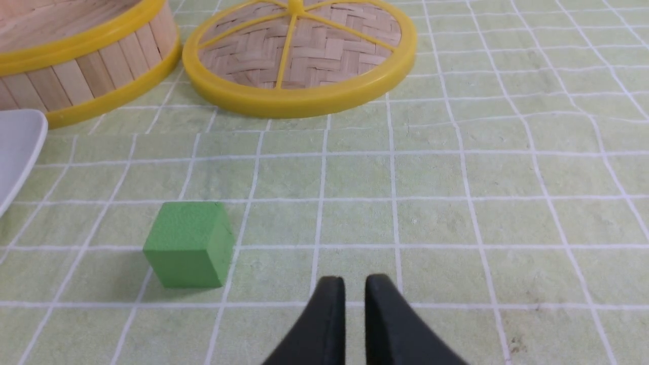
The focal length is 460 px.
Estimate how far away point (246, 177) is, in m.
0.317
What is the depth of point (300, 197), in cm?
29.9
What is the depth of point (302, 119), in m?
0.367
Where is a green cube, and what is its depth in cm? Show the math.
Position in the image: (188, 244)
Endpoints: (144, 244), (234, 245)
Apparent span = √((234 − 144)² + (245 − 244)²) = 90 px
True span ≈ 5.0 cm
Depth = focal length × true span / apparent span = 460 × 5.0 / 90 = 25.6 cm
